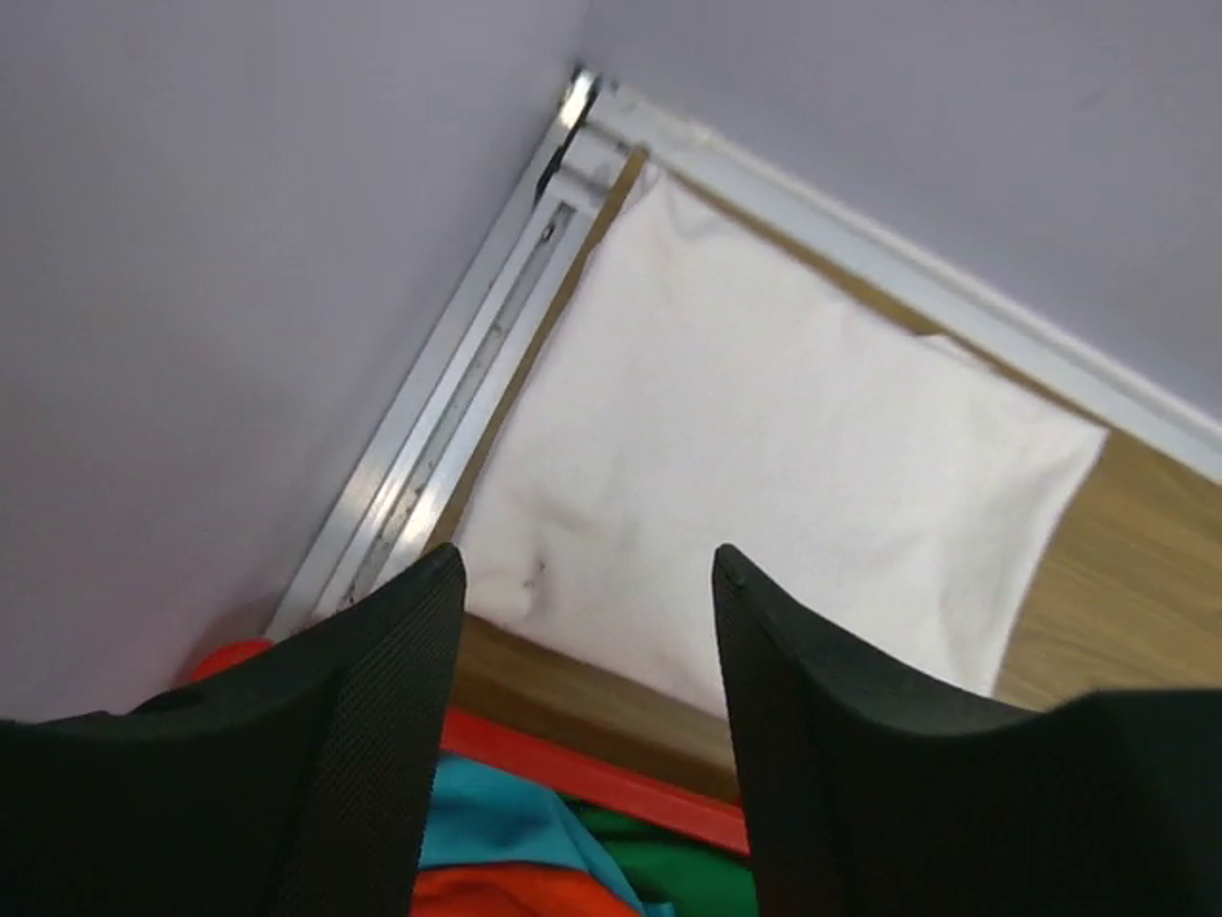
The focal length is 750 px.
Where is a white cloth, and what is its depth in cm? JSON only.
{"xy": [715, 400], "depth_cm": 35.5}
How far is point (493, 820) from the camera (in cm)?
30.0
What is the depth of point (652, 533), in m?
0.338
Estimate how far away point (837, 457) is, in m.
0.362
